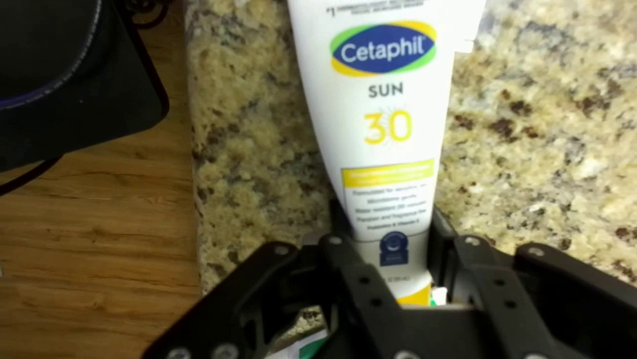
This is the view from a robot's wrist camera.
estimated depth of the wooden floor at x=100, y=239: 1292 millimetres
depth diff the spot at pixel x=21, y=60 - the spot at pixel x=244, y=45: 123 millimetres
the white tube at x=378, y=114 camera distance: 133 millimetres
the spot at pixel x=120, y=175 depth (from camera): 1172 millimetres
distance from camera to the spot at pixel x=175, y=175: 1166 millimetres
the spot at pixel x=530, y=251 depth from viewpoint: 120 millimetres
